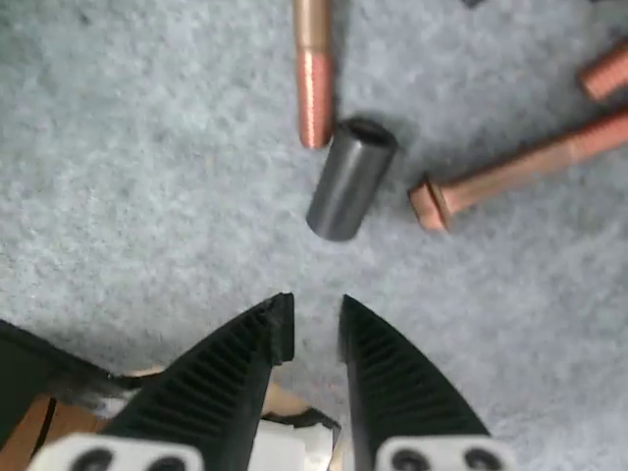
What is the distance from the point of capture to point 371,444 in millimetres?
80

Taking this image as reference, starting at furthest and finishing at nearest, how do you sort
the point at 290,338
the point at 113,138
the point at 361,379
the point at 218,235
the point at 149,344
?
the point at 149,344, the point at 218,235, the point at 113,138, the point at 290,338, the point at 361,379

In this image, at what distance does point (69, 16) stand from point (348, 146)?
85 millimetres

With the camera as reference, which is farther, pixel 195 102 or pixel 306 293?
pixel 306 293

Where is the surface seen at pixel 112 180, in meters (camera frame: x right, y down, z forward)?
(-0.072, -0.019, 0.152)

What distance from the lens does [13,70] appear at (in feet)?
0.43

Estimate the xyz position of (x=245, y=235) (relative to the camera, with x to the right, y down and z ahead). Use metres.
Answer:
(-0.029, 0.000, 0.163)

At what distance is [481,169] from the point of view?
13.7 centimetres

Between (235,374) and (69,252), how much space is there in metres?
0.11

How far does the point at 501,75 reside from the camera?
124 mm

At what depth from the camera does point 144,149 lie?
0.14 m

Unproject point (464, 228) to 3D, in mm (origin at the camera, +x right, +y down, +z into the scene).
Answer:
(50, -3, 155)

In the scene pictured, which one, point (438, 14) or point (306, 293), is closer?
point (438, 14)

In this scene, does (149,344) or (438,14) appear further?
(149,344)

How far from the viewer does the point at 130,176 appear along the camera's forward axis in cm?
15.1

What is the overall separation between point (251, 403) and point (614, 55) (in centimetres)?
12.7

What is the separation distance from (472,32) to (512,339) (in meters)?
0.12

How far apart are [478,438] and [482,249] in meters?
0.10

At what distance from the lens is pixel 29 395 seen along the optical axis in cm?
20.6

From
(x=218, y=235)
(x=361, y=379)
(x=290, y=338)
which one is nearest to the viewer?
(x=361, y=379)

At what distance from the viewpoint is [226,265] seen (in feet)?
0.57

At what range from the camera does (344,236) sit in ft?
0.46
